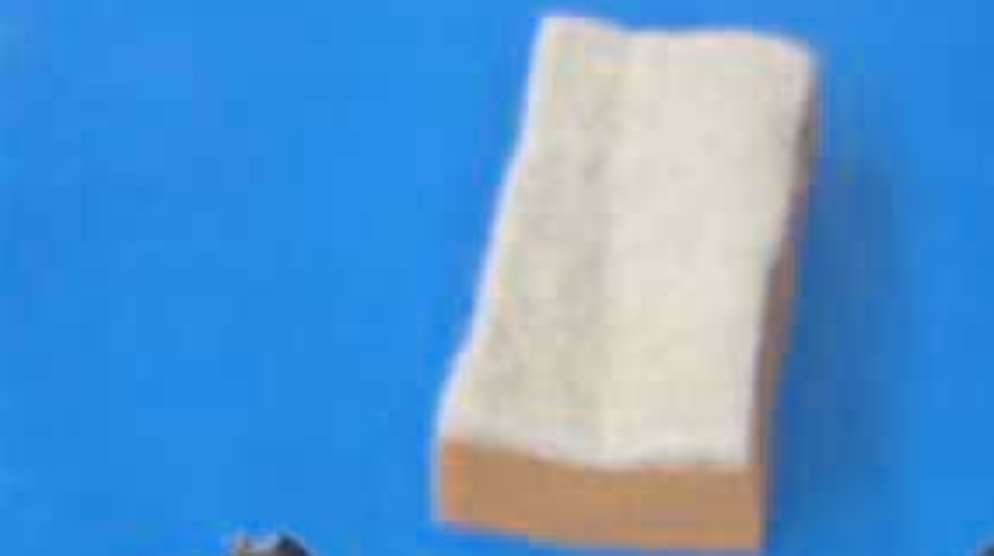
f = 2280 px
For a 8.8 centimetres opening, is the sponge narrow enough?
yes
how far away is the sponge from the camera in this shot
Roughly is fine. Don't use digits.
forty-one centimetres
